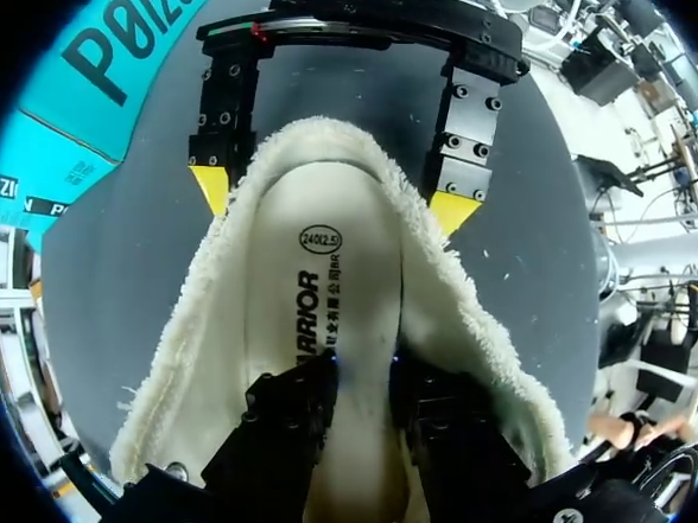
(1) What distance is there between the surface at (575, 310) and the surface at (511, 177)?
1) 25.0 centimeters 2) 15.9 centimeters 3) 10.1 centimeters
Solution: 3) 10.1 centimeters
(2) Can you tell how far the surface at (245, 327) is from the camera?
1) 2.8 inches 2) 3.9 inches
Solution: 2) 3.9 inches
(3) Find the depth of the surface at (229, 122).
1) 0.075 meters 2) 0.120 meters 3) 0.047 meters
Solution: 1) 0.075 meters
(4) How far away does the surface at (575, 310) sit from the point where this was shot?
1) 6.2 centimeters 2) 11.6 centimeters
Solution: 2) 11.6 centimeters
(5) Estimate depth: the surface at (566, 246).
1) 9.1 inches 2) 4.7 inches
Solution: 2) 4.7 inches
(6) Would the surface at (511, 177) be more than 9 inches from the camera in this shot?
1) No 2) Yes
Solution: 1) No
